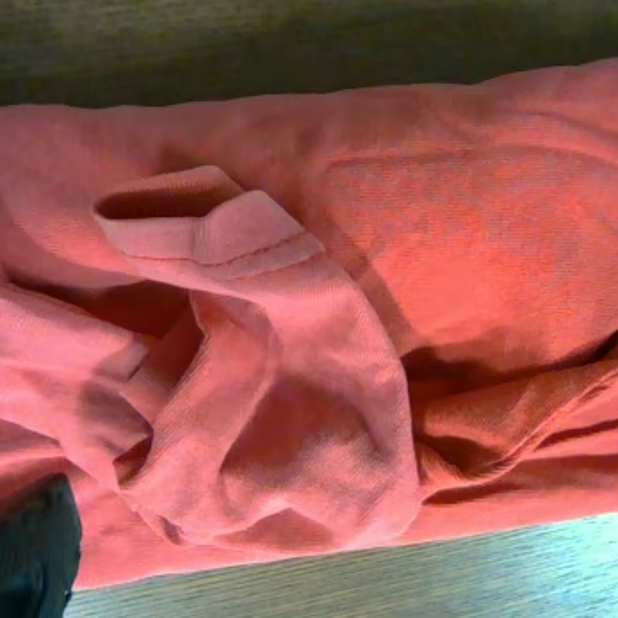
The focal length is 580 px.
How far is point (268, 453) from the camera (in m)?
0.146
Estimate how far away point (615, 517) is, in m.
0.218
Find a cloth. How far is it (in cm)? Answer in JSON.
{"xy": [348, 316], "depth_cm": 13.7}
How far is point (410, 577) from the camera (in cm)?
20.8
